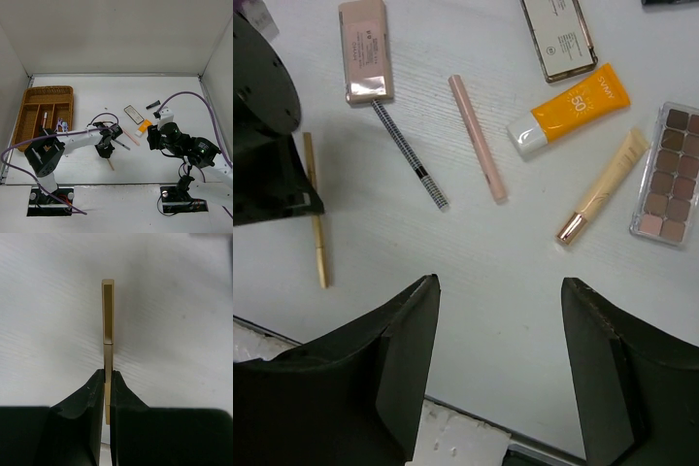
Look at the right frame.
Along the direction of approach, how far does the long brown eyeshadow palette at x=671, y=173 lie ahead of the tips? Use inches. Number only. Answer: 7.6
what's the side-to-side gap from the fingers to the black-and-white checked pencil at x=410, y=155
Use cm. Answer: left: 8.6
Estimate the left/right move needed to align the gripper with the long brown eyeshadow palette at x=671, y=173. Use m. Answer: right: 0.159
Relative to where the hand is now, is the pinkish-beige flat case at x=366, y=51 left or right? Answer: left
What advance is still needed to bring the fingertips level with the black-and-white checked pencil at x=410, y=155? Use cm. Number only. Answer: 21.2
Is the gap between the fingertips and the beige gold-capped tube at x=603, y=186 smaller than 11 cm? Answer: nope
